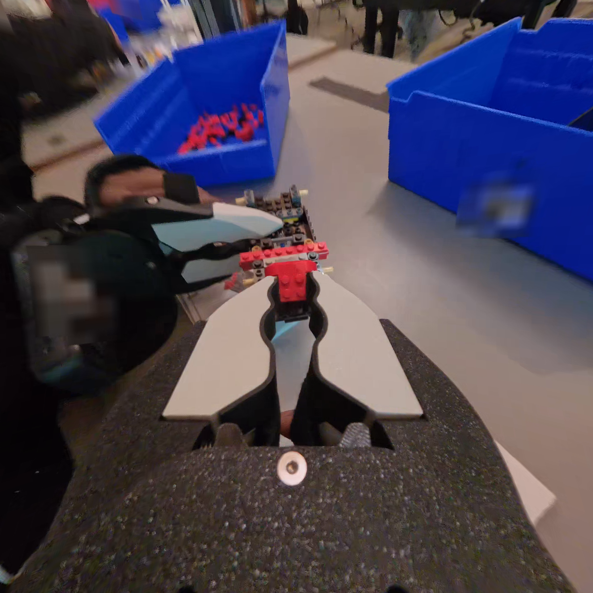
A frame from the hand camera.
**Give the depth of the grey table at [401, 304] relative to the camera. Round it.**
0.23 meters.

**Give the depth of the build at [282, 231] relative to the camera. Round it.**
0.20 meters.

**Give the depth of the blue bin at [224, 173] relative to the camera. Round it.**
0.33 meters.

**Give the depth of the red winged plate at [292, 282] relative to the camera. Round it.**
0.14 meters.

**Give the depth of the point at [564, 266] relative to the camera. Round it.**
0.22 meters.

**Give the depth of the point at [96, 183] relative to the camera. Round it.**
0.18 meters.

